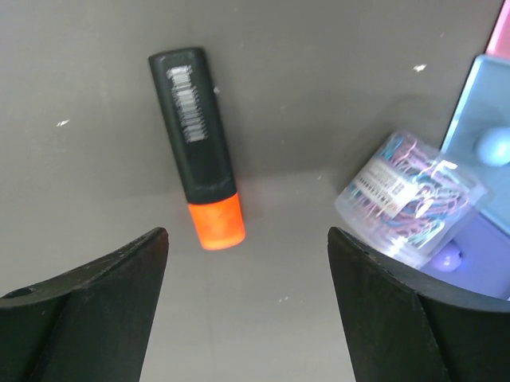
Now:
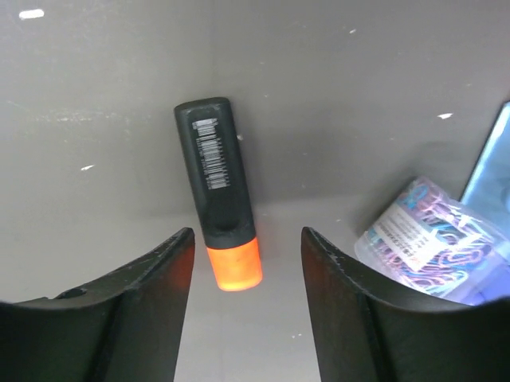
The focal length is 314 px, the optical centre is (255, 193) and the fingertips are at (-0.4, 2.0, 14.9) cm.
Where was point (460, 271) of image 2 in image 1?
[436, 221]
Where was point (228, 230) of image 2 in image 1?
[208, 184]
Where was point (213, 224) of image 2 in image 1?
[192, 178]
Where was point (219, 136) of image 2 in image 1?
[194, 85]
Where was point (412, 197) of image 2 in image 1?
[389, 148]
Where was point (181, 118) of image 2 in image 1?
[155, 66]
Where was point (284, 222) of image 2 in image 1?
[266, 180]
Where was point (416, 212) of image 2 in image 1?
[393, 162]
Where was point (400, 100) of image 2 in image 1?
[375, 51]
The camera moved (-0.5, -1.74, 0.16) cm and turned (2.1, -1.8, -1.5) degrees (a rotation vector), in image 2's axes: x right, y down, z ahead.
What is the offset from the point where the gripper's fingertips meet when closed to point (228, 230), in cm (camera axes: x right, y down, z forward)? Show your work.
In image 1: (208, 184)
Lens distortion: small
Without the rotation = (208, 184) rotated by (-2.1, 1.8, 1.5) degrees = (218, 194)
Disparity in y = 194 − 230 = -36 px
Pixels from centre = 194 − 193 = 1 px
Depth = (focal length × move down − pixels from centre × move ahead) / disparity = (314 × (-1.74) − 1 × 0.16) / (-36) = (-546.36 − 0.16) / (-36) = -546.52 / (-36) = 15.2 cm
Right of the camera = (x − centre x) × depth / focal length = (228 − 255) × 15.2 / 314 = -1.3 cm
Down from the camera = (y − centre y) × depth / focal length = (230 − 193) × 15.2 / 314 = 1.8 cm
Offset = (right, down, depth) − fingertips = (-1.3, 1.8, 15.2) − (-0.4, 2.0, 14.9) = (-0.9, -0.2, 0.3) cm
Would closing now pinch that exact spot? yes
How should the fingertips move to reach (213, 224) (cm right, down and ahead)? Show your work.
In image 1: (192, 178)
Lens distortion: small
Without the rotation = (192, 178) rotated by (-2.1, 1.8, 1.5) degrees = (203, 188)
Disparity in y = 188 − 224 = -36 px
Pixels from centre = 188 − 193 = -5 px
Depth = (focal length × move down − pixels from centre × move ahead) / disparity = (314 × (-1.74) − (-5) × 0.16) / (-36) = (-546.36 − (-0.8)) / (-36) = -545.56 / (-36) = 15.2 cm
Right of the camera = (x − centre x) × depth / focal length = (213 − 255) × 15.2 / 314 = -2.0 cm
Down from the camera = (y − centre y) × depth / focal length = (224 − 193) × 15.2 / 314 = 1.5 cm
Offset = (right, down, depth) − fingertips = (-2.0, 1.5, 15.2) − (-0.4, 2.0, 14.9) = (-1.6, -0.5, 0.3) cm
Would closing now pinch that exact spot? maybe
